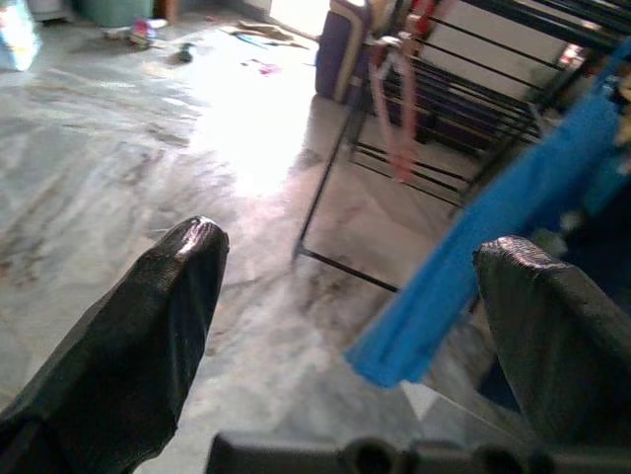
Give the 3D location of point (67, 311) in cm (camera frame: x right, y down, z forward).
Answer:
(-54.8, 17.2, 88.0)

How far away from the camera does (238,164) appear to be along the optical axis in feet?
4.738

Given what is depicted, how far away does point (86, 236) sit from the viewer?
1.031 m

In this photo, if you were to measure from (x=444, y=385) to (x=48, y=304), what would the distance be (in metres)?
0.949

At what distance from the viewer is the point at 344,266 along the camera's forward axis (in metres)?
1.198

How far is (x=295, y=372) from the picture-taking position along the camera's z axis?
91.7 cm

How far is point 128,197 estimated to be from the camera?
1178mm

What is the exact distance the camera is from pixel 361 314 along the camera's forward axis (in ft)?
3.578

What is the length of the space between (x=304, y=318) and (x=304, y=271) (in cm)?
16.2

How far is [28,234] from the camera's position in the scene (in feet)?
3.238

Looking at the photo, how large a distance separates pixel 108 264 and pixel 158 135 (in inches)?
24.71

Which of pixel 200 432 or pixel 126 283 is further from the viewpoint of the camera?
pixel 200 432

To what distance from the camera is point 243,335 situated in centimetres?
94.9

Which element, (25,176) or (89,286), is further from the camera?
(25,176)

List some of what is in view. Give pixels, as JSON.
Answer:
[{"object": "pink hanger", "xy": [399, 110]}, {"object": "black drying rack", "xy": [449, 118]}, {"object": "blue cloth", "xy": [493, 227]}]

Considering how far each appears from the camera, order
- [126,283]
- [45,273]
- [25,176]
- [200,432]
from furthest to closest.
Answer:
[25,176] > [45,273] > [200,432] > [126,283]

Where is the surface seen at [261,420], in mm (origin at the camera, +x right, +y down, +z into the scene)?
(-112, 385, 827)

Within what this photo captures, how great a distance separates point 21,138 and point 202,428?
105.3cm
